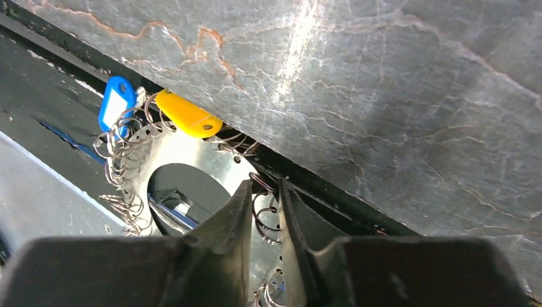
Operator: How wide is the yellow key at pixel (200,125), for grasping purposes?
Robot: 0.6 in.
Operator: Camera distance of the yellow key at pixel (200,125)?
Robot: 5.8 in.
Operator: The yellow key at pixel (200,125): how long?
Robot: 1.6 in.
